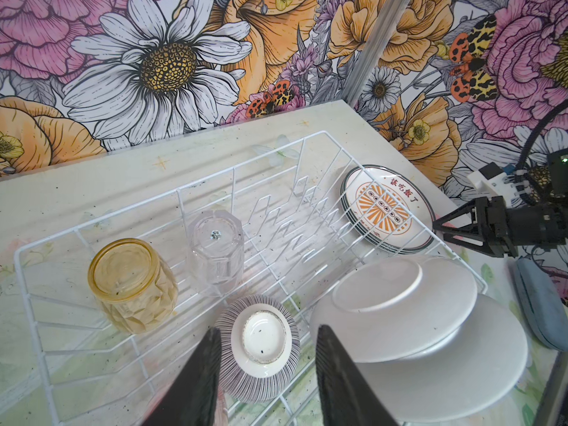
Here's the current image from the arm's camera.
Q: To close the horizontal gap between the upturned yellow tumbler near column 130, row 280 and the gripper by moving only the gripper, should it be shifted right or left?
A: left
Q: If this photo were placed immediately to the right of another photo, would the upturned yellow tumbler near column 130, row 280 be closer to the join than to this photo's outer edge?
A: yes
